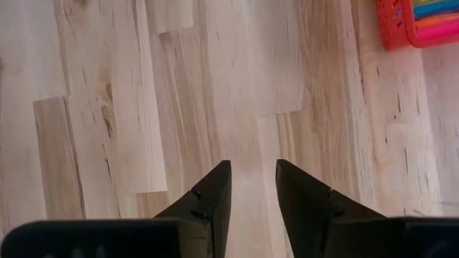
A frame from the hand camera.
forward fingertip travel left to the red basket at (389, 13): 3.5in
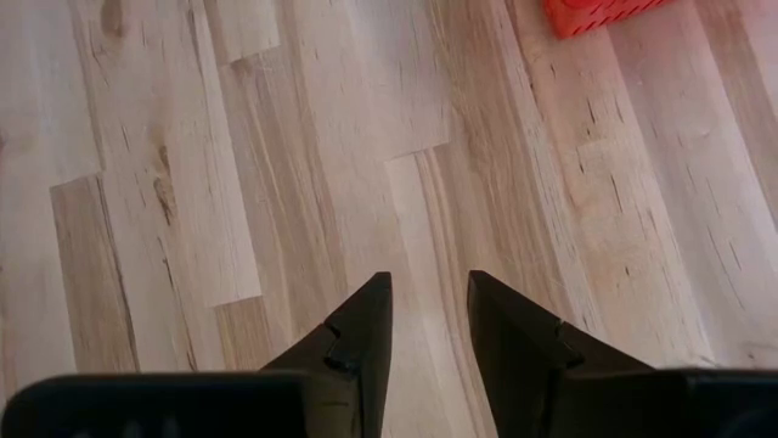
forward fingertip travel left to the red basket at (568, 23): 4.8in
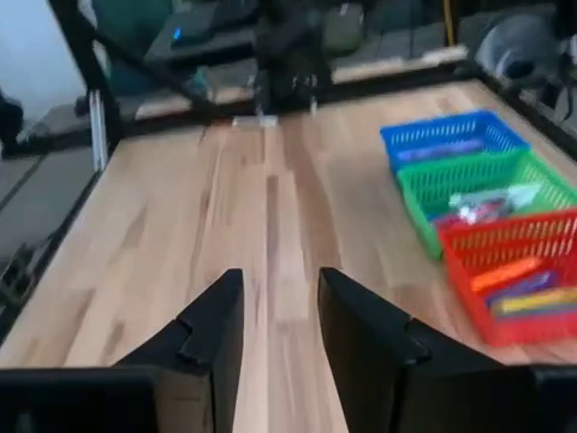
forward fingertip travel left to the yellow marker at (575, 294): 8.3in
